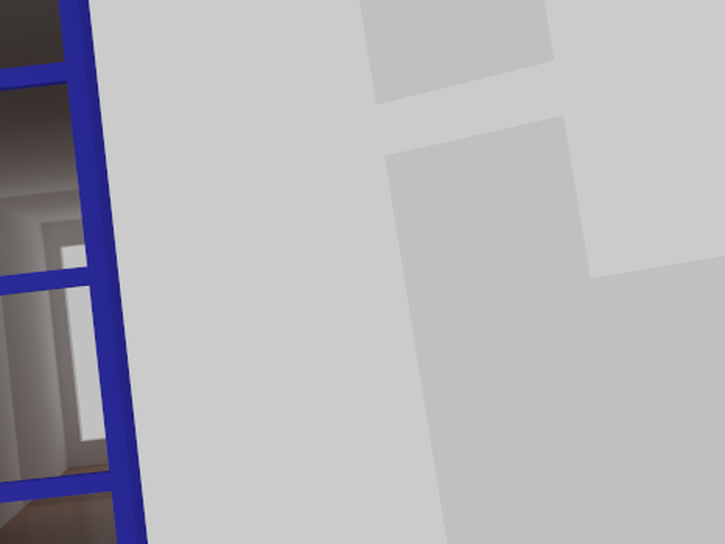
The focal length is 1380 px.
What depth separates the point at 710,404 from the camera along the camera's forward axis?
2205 millimetres

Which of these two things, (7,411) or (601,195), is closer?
(601,195)

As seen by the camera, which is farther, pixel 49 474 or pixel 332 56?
pixel 49 474

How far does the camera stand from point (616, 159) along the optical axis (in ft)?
7.23

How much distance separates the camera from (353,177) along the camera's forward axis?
2.17m

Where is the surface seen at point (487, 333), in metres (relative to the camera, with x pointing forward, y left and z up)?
(2.18, -0.19, -0.10)

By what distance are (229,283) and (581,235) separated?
1.81 ft

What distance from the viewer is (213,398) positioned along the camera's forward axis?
2136 mm

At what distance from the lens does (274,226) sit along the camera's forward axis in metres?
2.15

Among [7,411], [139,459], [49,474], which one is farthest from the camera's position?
[49,474]

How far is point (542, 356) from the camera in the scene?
2184 mm

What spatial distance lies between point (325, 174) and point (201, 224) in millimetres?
209

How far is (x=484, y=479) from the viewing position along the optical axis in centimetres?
217

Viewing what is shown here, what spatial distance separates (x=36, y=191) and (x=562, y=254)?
9.04 m

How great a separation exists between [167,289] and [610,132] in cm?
73

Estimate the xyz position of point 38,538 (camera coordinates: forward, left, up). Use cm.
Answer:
(906, 217, -179)

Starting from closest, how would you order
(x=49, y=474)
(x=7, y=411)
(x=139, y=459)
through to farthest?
(x=139, y=459)
(x=7, y=411)
(x=49, y=474)

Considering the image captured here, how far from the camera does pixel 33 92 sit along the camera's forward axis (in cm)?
641

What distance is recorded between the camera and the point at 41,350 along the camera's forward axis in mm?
12736

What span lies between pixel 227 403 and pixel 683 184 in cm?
78

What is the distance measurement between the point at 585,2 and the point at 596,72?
0.11m

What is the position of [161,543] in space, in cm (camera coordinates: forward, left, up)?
(212, 31, -42)

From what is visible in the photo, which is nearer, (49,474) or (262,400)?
(262,400)
